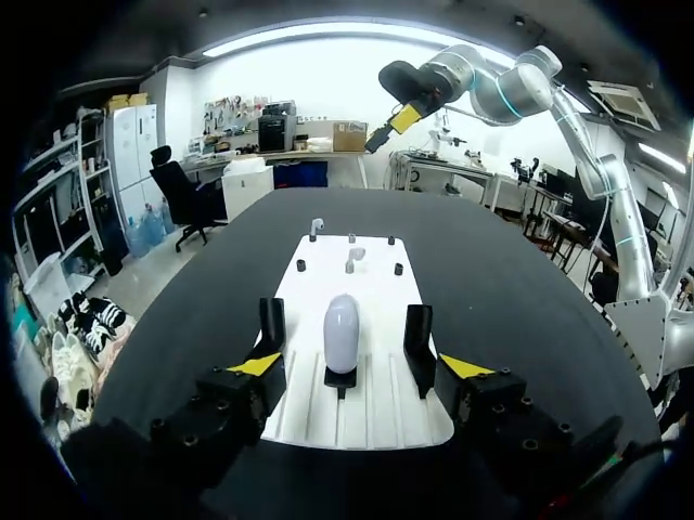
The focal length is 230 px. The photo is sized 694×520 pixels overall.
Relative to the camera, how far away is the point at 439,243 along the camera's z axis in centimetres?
38.3

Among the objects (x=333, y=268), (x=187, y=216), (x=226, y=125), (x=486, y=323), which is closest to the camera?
(x=486, y=323)

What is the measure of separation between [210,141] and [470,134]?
12.217 ft

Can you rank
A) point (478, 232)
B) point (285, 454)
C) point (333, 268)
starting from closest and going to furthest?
point (285, 454)
point (333, 268)
point (478, 232)

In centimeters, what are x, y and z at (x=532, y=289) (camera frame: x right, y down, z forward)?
(26.4, 2.6, 28.4)

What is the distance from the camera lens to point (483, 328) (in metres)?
0.219

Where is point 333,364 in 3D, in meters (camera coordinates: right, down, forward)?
(-0.019, 0.059, 0.138)

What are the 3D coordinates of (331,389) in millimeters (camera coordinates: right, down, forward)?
(-23, 87, 153)

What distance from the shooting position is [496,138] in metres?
2.120

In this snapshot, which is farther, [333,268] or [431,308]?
[333,268]

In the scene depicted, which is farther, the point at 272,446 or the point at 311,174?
the point at 311,174

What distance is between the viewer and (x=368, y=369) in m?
0.170

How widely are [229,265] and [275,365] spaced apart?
25.6cm

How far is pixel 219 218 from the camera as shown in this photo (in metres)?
2.157

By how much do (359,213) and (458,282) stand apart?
10.56 inches

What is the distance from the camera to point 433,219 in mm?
482

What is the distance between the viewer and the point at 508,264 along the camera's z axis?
341 mm

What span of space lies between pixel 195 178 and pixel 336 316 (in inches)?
153.32

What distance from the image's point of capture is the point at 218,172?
2.614 meters

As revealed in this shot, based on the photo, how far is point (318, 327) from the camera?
20.4 centimetres

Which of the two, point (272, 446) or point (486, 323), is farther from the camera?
point (486, 323)

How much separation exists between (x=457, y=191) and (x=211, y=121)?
3.725 m

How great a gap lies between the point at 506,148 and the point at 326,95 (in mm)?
2638
